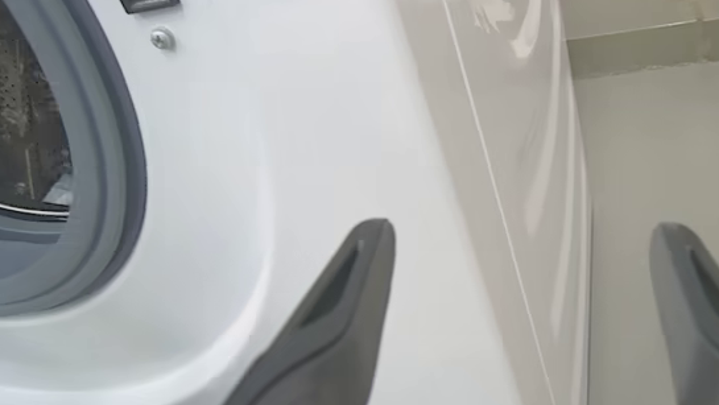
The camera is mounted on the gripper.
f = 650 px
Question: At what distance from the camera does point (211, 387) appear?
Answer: ~370 millimeters

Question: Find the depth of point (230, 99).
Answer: ~265 millimeters

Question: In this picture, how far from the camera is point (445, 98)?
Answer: ~240 millimeters

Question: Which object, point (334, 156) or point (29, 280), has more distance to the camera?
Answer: point (29, 280)

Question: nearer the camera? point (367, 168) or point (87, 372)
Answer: point (367, 168)

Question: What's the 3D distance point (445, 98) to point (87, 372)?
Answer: ~306 millimeters

